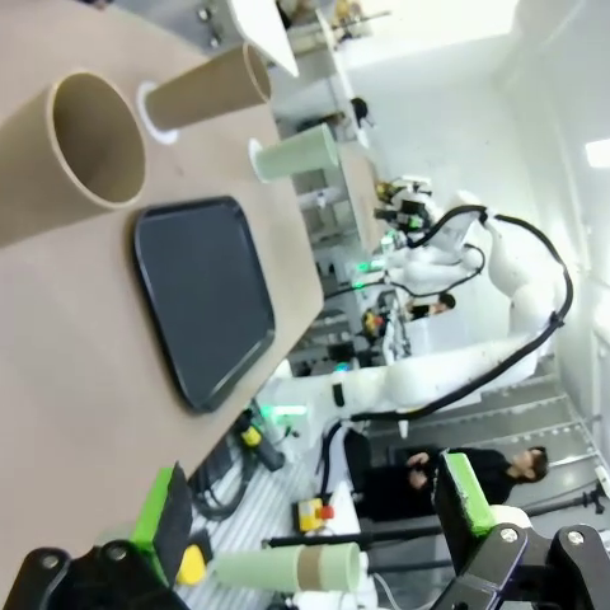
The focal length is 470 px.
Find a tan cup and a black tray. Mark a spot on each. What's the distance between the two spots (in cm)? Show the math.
Tan cup: at (62, 164), depth ~ 20.2 cm
Black tray: at (195, 250), depth ~ 63.0 cm
Difference in the image plane ~ 1.7 cm
Depth difference = 63.0 - 20.2 = 42.8 cm
Distance = sqrt(difference in the image plane**2 + depth difference**2) = sqrt(1.7**2 + 42.8**2) = 42.8 cm
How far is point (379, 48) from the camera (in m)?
3.381
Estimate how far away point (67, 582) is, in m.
0.086
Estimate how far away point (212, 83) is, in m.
0.527
